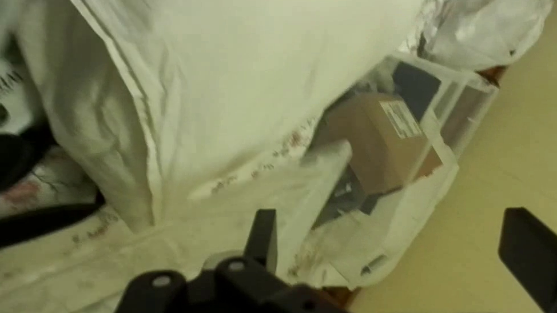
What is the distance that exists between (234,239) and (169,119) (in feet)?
1.848

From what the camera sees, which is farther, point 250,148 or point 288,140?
point 288,140

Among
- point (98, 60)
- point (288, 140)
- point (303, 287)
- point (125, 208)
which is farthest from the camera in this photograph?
point (288, 140)

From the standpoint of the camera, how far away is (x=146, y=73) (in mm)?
360

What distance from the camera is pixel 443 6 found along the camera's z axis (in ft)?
3.635

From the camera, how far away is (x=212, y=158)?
509 millimetres

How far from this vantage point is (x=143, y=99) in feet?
1.236

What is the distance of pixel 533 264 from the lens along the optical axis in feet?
0.424

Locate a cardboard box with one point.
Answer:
(379, 144)

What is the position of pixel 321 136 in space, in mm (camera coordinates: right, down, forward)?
(114, -53, 1093)

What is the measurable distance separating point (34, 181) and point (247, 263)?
0.510 metres

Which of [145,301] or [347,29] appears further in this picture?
[347,29]

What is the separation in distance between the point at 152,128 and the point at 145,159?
45 millimetres

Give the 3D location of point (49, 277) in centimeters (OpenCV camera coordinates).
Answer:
(-33.9, 18.1, 65.0)

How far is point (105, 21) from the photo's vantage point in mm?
326

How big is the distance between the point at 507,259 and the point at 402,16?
2.033 ft

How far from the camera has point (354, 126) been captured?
103.2 cm

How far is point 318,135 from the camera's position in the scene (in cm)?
109.3
